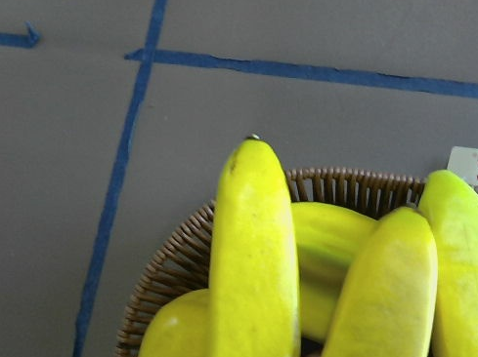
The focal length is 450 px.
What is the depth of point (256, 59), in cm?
30.9
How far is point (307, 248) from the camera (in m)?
0.215
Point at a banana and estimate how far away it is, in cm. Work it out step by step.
Position in the image: (252, 352)
Opposite edges: (210, 297), (297, 299)
Apparent size = sqrt((297 - 210)**2 + (299 - 297)**2) = 87 px
Physical size ~ 3.4 cm
Distance = focal length * physical size / apparent size = 450 * 3.4 / 87 = 17.6 cm
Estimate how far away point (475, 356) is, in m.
0.172
